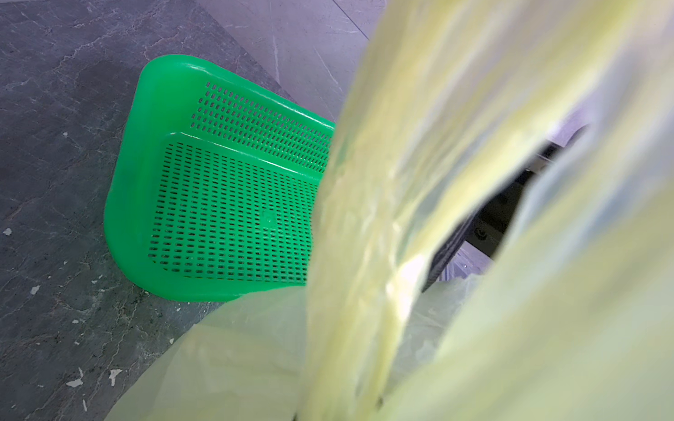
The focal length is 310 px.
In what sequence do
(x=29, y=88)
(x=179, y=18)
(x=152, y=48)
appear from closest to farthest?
1. (x=29, y=88)
2. (x=152, y=48)
3. (x=179, y=18)

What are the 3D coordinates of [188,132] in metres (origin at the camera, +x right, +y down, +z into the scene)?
(-0.199, -0.099, 0.400)

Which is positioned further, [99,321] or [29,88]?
[29,88]

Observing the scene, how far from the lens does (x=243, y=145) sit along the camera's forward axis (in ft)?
1.456

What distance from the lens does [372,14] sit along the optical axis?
52.7 centimetres

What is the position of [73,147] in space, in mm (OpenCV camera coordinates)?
(-273, -63, 312)

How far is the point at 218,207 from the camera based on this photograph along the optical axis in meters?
0.385

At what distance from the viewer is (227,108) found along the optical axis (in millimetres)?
397

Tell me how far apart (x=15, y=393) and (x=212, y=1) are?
0.625 metres

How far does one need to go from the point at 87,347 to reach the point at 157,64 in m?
0.251

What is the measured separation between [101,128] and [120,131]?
19 millimetres

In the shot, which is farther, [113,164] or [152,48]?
[152,48]

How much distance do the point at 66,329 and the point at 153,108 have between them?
199mm

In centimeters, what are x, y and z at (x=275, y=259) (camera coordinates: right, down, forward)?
(-8.1, 5.7, 40.8)

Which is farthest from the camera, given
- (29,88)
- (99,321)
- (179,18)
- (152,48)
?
(179,18)

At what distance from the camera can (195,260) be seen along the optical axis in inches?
13.28

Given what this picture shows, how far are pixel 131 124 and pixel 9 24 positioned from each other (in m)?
0.227

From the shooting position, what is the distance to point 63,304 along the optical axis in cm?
26.0

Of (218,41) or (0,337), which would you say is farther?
(218,41)

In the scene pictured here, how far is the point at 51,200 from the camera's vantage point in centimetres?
28.3

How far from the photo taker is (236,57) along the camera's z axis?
22.07 inches

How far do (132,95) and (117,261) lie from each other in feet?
0.874

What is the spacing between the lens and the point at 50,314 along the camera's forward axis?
25.4 cm
